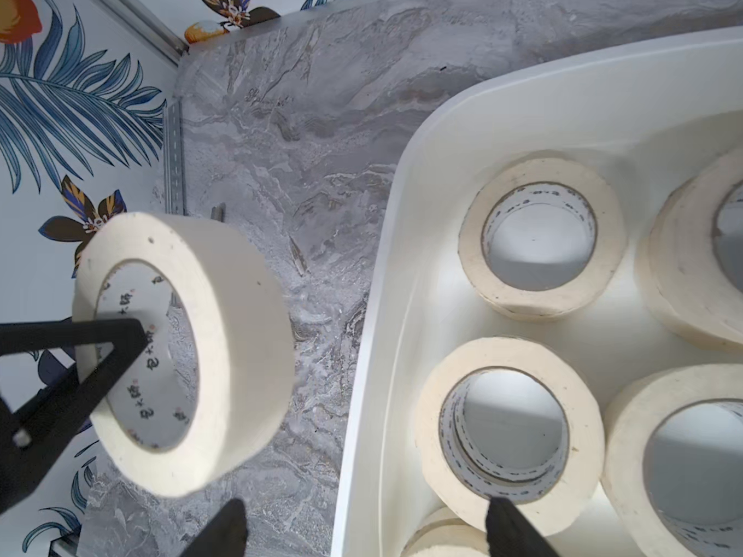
Along the gripper's forward direction, how far do the fingertips have left to the art tape at (x=531, y=265)? Answer in cm.
23.9 centimetres.

Along the gripper's forward direction, how far do the fingertips have left to the roll at (x=163, y=252)? Answer in cm.
8.6 centimetres.

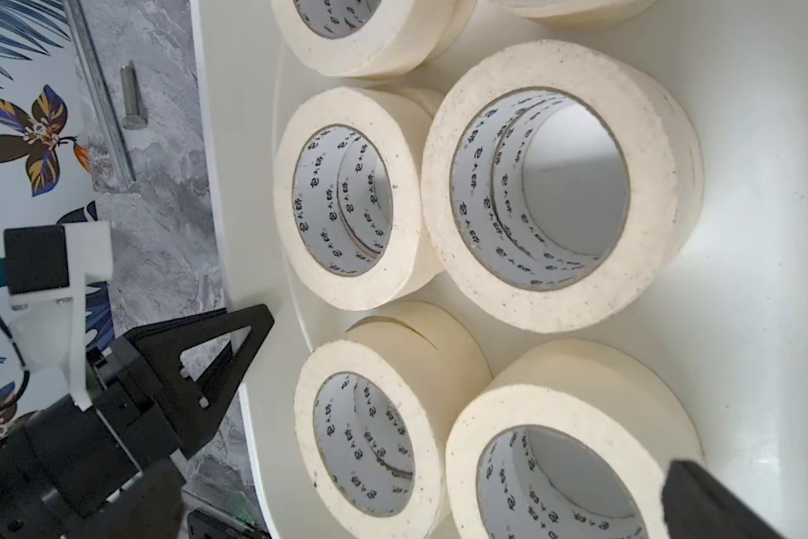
Along the gripper's forward direction, how far do the fingertips have left to the roll at (x=386, y=384)? Answer in cm.
14.6 centimetres.

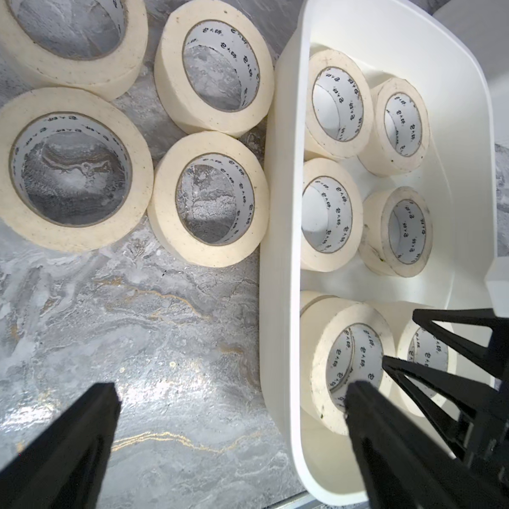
Along the gripper's forward direction, how far do the fingertips have left to the top roll at (x=208, y=23)? Answer in cm.
25.6 centimetres.

